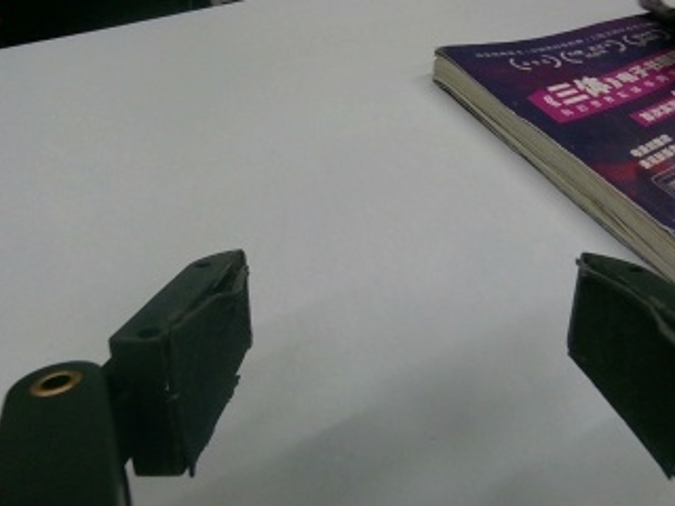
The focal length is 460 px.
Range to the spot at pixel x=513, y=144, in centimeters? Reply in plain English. The spot at pixel x=513, y=144 appears at a camera distance of 19.7 cm.
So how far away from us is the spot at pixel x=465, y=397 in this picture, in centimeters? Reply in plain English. Looking through the camera, the spot at pixel x=465, y=397 is about 12.3 cm away.
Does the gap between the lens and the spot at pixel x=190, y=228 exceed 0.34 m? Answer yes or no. no
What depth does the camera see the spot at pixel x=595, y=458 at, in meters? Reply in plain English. The spot at pixel x=595, y=458 is at a depth of 0.109 m.
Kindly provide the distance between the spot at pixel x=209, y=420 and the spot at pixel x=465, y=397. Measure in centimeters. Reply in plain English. The distance from the spot at pixel x=209, y=420 to the spot at pixel x=465, y=397 is 7.3 cm.
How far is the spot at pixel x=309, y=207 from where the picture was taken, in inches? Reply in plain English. The distance between the lens and the spot at pixel x=309, y=207 is 7.2 in.
